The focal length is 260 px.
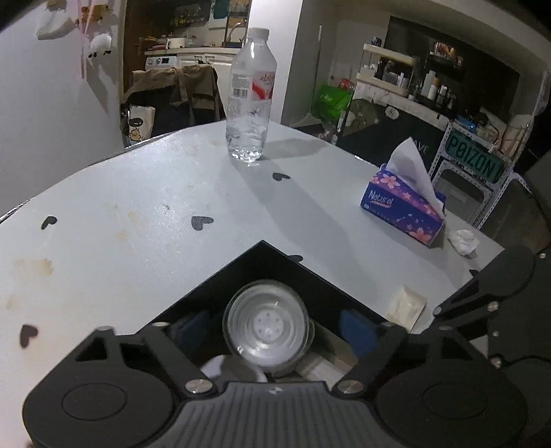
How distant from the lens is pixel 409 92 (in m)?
1.119

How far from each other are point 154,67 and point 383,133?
7.991 ft

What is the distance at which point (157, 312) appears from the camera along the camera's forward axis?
0.661 ft

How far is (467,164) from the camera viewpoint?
103.1 cm

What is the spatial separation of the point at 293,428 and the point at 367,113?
1.652 metres

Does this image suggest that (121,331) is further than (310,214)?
No

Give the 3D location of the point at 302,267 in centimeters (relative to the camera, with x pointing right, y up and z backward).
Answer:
(1.8, -1.1, -16.7)

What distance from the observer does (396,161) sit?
0.322 meters

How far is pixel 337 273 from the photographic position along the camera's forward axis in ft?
0.871

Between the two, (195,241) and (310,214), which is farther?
(310,214)

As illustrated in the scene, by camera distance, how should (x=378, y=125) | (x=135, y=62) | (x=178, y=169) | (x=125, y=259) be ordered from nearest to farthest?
(x=125, y=259)
(x=178, y=169)
(x=378, y=125)
(x=135, y=62)

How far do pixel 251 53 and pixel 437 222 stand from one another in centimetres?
35.7

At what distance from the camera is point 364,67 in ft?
3.919

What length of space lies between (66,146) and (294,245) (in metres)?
1.008

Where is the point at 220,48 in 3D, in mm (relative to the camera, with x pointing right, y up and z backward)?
(-444, 1643, -1575)

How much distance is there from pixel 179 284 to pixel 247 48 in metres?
0.341

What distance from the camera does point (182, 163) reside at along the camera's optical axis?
385 millimetres

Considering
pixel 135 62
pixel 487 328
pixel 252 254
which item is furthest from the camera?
pixel 135 62

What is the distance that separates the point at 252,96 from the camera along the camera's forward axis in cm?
33.7

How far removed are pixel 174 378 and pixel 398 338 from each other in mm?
78

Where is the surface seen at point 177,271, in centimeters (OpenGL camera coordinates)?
(-9.5, -2.0, -23.6)

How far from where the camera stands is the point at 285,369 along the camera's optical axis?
16.4 cm

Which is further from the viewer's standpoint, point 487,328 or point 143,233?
point 143,233
